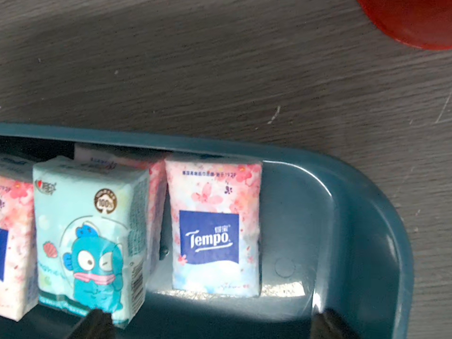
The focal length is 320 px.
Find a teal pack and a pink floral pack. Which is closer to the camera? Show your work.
Teal pack: at (90, 199), depth ≈ 14.3 cm
Pink floral pack: at (213, 187), depth ≈ 16.5 cm
Comparison: 14.3 < 16.5
Closer: teal pack
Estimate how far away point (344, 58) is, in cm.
17.6
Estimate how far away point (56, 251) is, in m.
0.152
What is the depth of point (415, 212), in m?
0.183
